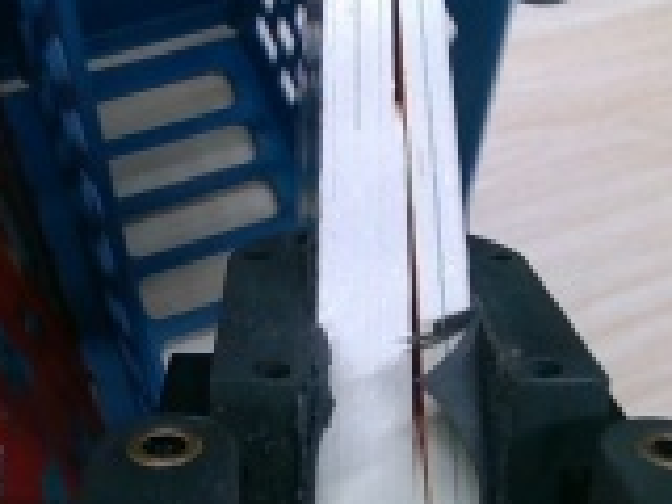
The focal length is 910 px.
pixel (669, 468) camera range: 7.2 cm
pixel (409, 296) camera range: 9.5 cm
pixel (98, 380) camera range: 29.6 cm
